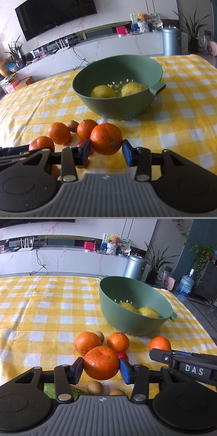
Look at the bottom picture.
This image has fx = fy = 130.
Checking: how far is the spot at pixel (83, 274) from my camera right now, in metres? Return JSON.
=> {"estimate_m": 1.565}
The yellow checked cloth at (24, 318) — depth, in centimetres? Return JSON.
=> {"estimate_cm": 25.9}
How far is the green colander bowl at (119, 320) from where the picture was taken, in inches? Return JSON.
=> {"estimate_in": 10.4}
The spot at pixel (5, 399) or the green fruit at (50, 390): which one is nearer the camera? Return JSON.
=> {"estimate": "spot at pixel (5, 399)"}
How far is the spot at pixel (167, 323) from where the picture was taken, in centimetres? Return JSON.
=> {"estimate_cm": 39.5}
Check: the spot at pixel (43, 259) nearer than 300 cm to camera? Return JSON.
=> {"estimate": true}
